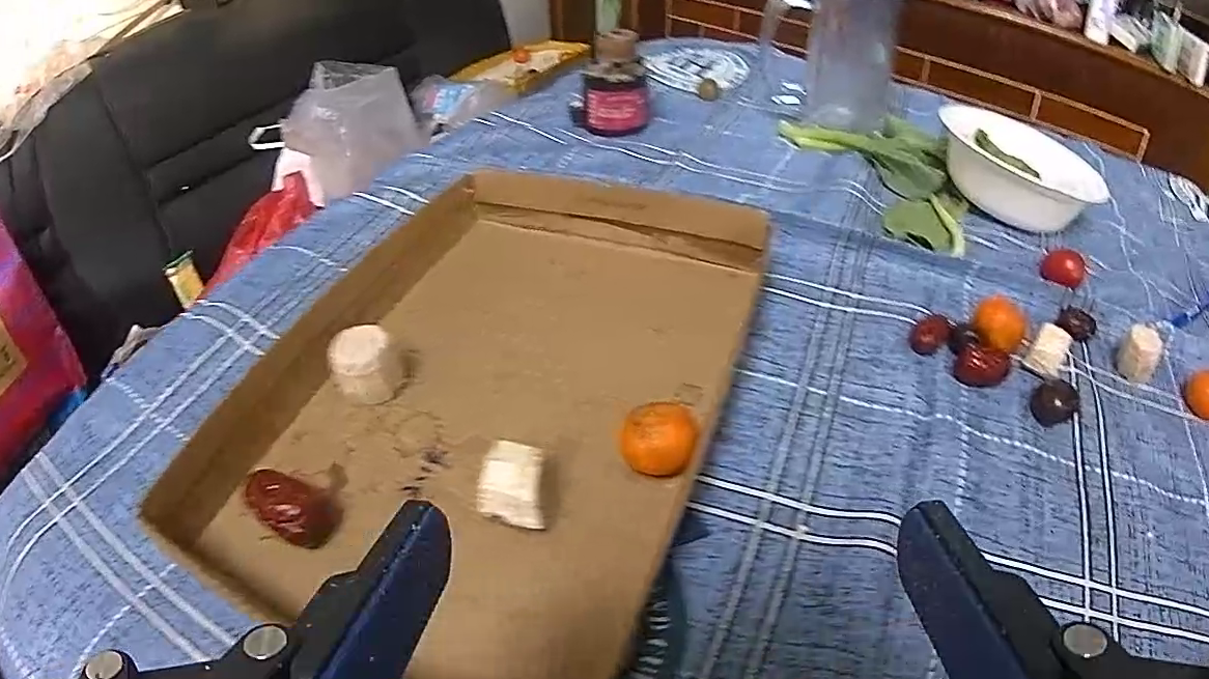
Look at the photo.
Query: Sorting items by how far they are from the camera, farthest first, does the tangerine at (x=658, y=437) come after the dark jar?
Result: yes
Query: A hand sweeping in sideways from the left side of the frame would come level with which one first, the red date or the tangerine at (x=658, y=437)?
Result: the red date
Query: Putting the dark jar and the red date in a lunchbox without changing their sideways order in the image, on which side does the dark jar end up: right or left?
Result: right
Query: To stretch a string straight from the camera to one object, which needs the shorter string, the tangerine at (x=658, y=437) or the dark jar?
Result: the tangerine
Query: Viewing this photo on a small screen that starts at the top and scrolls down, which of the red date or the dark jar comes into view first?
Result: the dark jar
